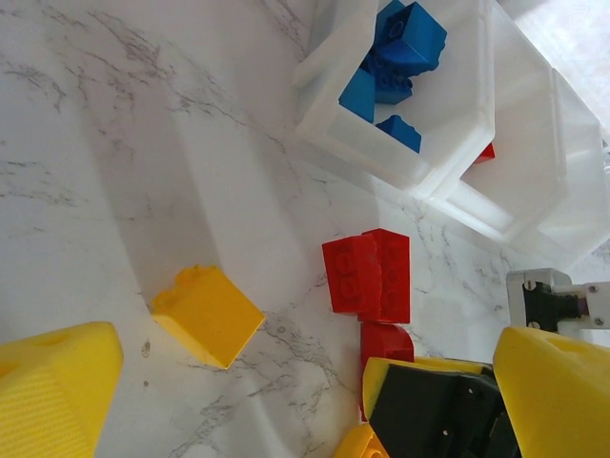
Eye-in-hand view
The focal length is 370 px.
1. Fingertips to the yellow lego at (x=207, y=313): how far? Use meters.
0.09
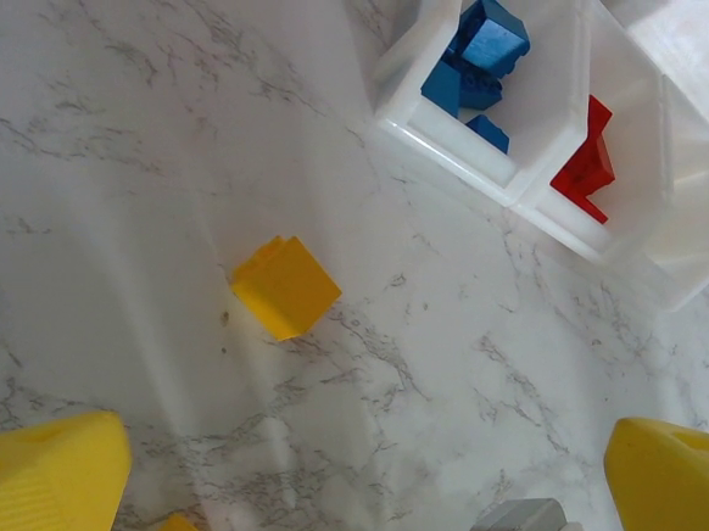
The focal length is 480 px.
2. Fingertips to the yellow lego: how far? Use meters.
0.14
